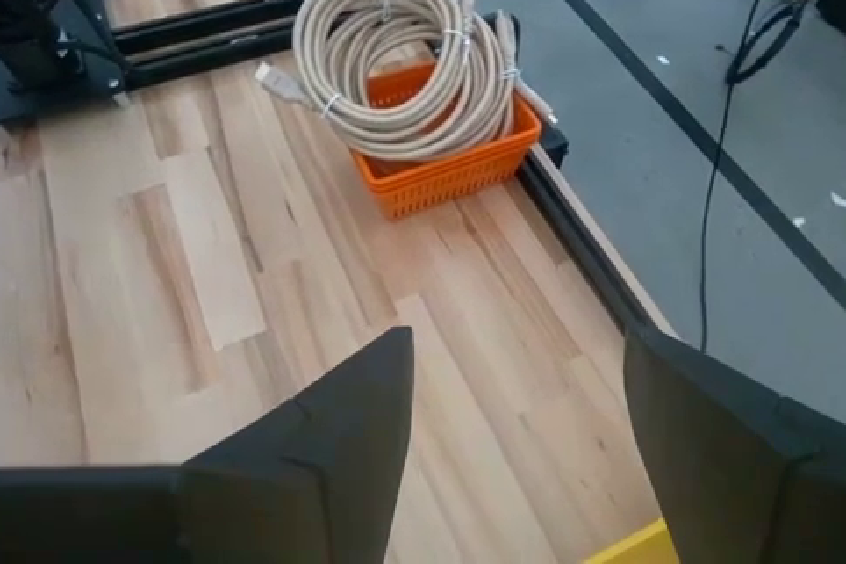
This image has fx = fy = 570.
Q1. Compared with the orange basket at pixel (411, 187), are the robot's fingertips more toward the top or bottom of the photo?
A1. The robot's fingertips are nearer the bottom of the photo than the orange basket at pixel (411, 187).

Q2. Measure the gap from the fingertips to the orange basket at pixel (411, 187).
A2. 36.1 centimetres, roughly.

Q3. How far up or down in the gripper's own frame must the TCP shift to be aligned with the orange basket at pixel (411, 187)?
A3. Move the gripper 5.6 centimetres down.

